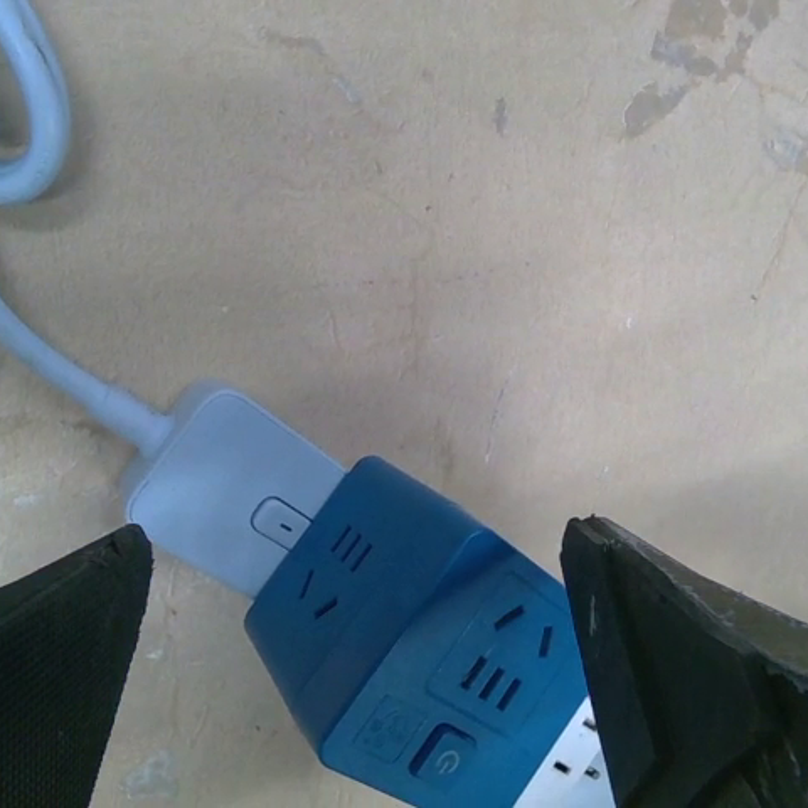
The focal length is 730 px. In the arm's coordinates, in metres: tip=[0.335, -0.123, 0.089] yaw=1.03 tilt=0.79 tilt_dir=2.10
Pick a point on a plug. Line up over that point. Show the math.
Plug: pixel (234, 480)
Spot straight below the gripper: (293, 474)
Error right in the picture ≈ -0.015 m
Error up in the picture ≈ -0.001 m
Picture right, in the arm's axes = (cos(yaw), sin(yaw)) = (cos(1.03), sin(1.03)) = (0.515, 0.857)
Picture up, in the arm's axes = (-sin(yaw), cos(yaw)) = (-0.857, 0.515)
Move = error right × picture right + error up × picture up = -0.015 × (0.515, 0.857) + (-0.001) × (-0.857, 0.515) = (-0.007, -0.013) m
New position = tip + move = (0.335, -0.123) + (-0.007, -0.013) = (0.328, -0.136) m
Length of the move = √((-0.007)² + (-0.013)²) = 0.015 m
Lined up before the move (within 0.02 m)? 0.015 < 0.02, so yes
